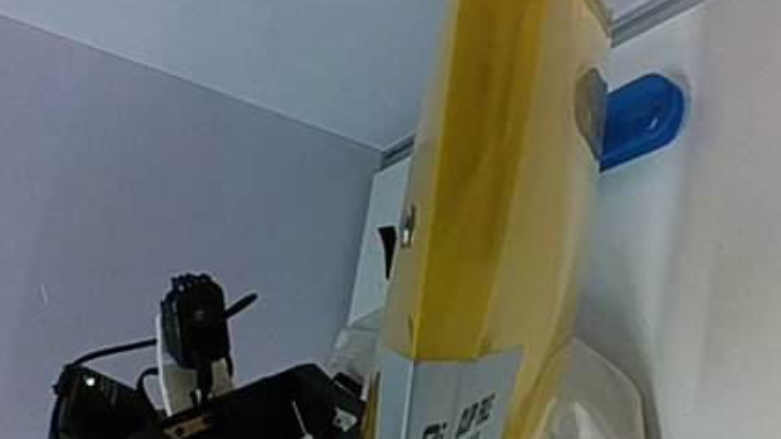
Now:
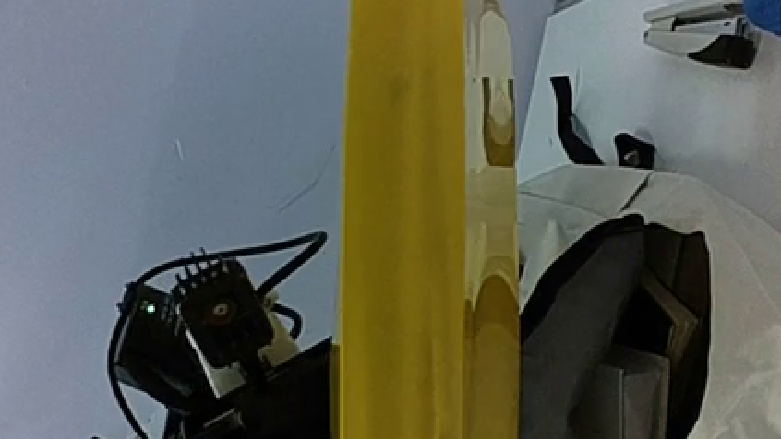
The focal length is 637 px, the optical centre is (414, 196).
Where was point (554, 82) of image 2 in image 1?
[382, 231]
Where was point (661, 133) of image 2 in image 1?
hidden
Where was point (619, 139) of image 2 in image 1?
hidden
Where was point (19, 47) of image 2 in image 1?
out of view
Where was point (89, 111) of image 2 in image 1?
out of view
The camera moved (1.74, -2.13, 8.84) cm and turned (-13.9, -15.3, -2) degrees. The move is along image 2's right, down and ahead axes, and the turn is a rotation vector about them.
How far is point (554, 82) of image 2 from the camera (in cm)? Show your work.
In image 1: (382, 231)
Lens distortion: small
With the camera's turn undone = (382, 231) rotated by (13.9, 15.3, 2) degrees = (558, 75)
Disparity in y = 75 − 82 = -7 px, too small to triangulate
Depth by eye ≈ 75.9 cm
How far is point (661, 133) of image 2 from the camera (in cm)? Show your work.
In image 1: hidden, so can't triangulate
Depth by eye ≈ 57.6 cm
